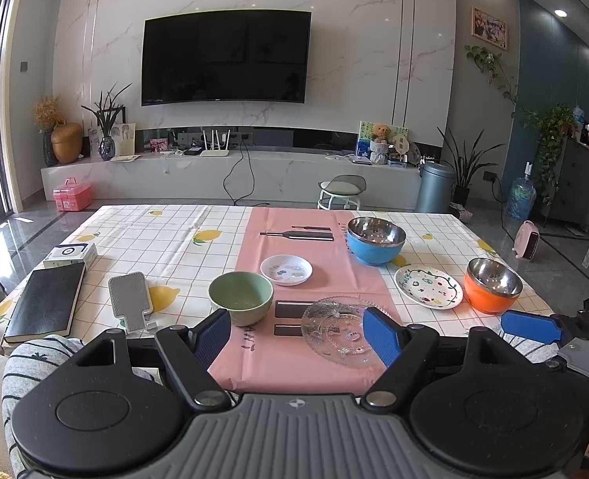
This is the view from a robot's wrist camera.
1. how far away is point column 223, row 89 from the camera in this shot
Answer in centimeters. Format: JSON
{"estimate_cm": 181.9}
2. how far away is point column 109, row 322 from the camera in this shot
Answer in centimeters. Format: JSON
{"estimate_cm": 39.3}
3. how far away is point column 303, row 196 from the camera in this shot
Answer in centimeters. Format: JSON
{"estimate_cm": 203.2}
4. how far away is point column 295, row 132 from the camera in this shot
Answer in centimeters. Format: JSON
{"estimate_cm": 209.8}
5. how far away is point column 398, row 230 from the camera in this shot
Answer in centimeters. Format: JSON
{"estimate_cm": 61.8}
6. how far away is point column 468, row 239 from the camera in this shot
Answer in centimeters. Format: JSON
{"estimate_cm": 76.6}
